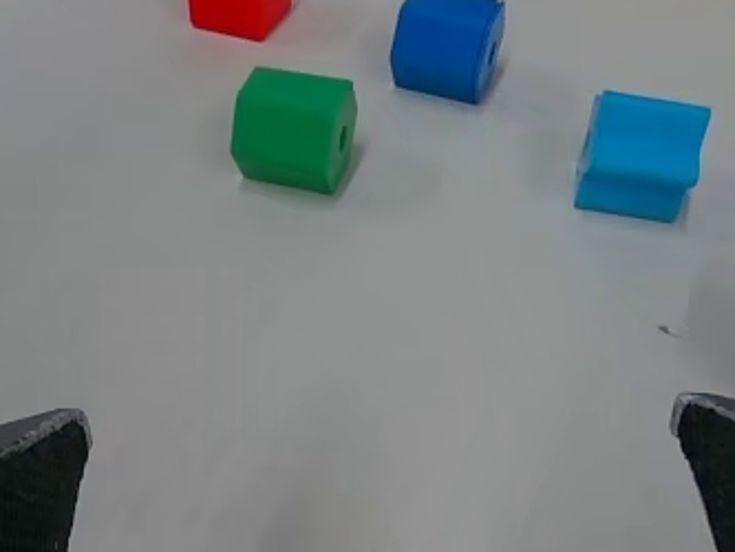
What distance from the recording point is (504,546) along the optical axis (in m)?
0.178

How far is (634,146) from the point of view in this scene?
252mm

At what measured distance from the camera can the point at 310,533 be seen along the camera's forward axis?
178 millimetres

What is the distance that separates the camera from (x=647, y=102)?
260 millimetres

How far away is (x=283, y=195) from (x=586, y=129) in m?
0.107

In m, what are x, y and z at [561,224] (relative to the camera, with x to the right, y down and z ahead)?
(0.057, -0.015, 0.262)

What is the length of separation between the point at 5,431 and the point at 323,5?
0.296 m

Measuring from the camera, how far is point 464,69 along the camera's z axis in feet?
0.960

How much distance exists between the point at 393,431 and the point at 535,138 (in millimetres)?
134

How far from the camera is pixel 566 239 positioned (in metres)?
0.257

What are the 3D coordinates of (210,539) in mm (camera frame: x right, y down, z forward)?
(-33, 55, 175)

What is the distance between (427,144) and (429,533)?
145 mm

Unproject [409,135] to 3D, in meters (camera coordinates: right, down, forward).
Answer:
(0.013, -0.045, 0.292)

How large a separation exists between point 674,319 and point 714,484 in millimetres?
144

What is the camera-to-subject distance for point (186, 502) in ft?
0.594

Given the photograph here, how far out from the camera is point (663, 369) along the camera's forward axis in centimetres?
22.0

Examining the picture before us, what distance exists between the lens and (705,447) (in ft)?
0.329
